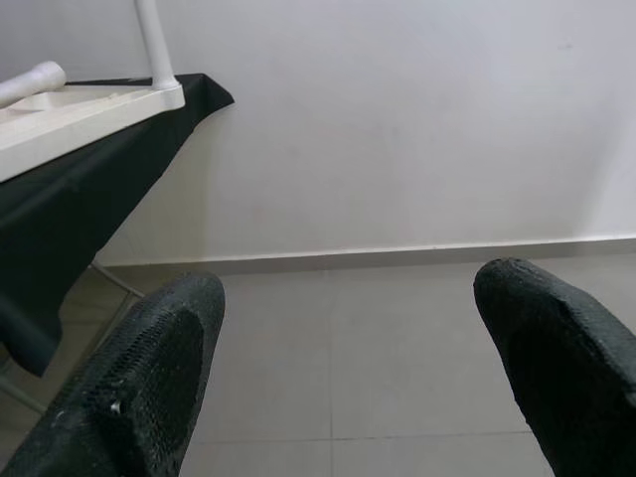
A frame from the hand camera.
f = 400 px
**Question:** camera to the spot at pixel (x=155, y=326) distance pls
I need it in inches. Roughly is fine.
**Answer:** approx. 3 in

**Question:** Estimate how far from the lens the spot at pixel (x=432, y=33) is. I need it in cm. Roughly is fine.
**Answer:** approx. 92 cm

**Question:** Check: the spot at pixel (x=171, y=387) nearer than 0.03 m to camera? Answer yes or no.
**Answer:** no

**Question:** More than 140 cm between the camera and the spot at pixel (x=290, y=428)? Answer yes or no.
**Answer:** no

